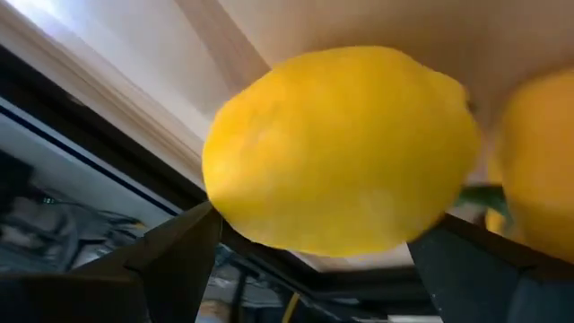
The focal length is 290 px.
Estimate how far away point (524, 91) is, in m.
0.089
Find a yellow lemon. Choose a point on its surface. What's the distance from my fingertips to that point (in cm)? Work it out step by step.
Where the fingertips would meet: pixel (315, 214), depth ~ 11.0 cm
Yellow lemon: pixel (342, 147), depth ~ 6.8 cm
Ahead = object depth - fingertip depth = 6.8 - 11.0 = -4.2 cm
Right of the fingertips ~ 0.2 cm
Down from the fingertips ~ -2.3 cm
Total distance = sqrt(ahead**2 + right**2 + down**2) = sqrt((-4.2)**2 + 0.2**2 + (-2.3)**2) = 4.8 cm
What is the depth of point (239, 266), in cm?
20.8
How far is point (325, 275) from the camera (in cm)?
25.4
